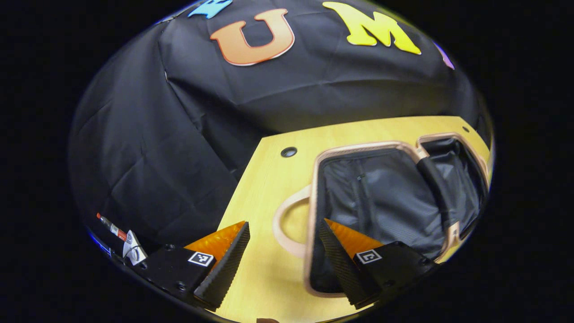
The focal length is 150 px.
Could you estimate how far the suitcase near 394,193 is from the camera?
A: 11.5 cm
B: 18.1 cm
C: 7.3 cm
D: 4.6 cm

B

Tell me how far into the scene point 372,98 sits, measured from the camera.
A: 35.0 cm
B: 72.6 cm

A

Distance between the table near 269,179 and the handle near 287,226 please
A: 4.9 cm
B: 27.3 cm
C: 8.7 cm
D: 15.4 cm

D

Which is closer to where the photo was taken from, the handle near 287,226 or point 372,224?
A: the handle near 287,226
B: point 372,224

B

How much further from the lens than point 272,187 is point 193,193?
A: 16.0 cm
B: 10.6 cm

B

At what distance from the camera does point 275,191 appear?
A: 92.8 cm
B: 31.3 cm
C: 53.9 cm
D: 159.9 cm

B

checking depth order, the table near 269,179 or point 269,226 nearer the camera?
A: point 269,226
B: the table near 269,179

A

